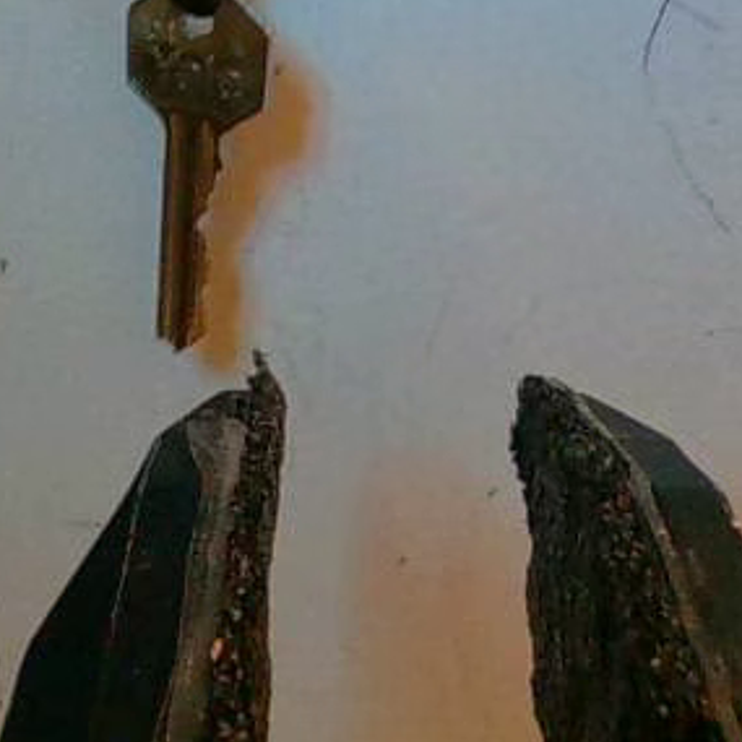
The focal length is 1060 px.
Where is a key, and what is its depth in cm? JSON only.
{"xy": [196, 68], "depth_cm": 14.2}
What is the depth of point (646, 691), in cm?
7.2
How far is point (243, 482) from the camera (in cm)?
8.9
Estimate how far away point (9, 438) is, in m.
0.17
